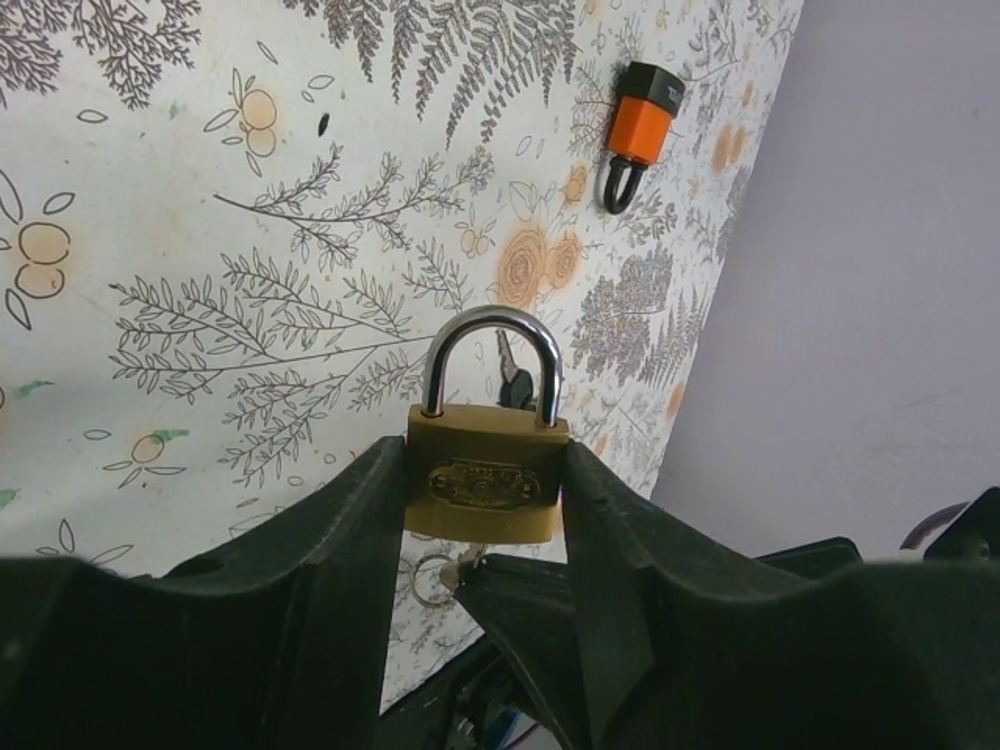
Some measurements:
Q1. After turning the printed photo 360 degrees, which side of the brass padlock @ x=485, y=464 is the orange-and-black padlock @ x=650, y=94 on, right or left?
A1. right

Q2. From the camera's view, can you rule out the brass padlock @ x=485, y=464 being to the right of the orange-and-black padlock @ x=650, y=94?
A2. yes

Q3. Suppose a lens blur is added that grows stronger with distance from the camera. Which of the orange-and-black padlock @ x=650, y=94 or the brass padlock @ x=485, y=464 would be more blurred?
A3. the orange-and-black padlock

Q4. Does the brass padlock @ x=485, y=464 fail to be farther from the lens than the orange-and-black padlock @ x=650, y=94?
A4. yes

